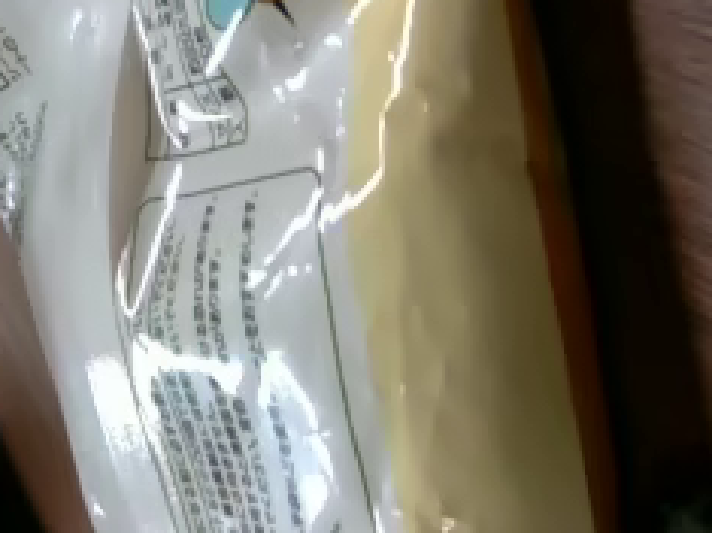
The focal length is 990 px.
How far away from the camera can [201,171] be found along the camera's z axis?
0.374 ft

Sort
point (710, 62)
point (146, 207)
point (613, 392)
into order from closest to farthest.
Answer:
point (710, 62) < point (613, 392) < point (146, 207)

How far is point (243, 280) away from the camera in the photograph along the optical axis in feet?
0.36

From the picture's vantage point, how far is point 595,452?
0.324 feet

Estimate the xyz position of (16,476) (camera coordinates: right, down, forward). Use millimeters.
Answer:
(-178, 111, 504)

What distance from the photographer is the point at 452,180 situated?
8.7 centimetres

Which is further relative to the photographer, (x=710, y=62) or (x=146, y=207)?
(x=146, y=207)

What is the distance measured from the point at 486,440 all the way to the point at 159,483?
0.212 ft

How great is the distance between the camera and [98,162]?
13.1 centimetres

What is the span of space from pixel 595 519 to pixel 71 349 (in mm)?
87

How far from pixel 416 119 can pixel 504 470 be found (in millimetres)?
33

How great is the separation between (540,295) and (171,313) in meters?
0.05

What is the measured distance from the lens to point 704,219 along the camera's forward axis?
0.09 metres

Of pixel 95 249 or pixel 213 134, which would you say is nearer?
pixel 213 134

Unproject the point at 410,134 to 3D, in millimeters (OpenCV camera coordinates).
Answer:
(4, -11, 86)

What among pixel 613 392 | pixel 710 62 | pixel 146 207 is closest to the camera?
pixel 710 62

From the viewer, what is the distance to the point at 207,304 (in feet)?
0.39

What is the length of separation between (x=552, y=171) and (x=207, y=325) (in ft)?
0.16

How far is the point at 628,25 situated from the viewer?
3.48 inches

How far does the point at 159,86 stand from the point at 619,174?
0.05 metres

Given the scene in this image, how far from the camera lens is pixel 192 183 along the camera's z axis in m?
0.12

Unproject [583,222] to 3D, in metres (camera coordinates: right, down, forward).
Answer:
(0.021, -0.005, 0.100)

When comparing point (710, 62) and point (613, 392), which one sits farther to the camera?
point (613, 392)
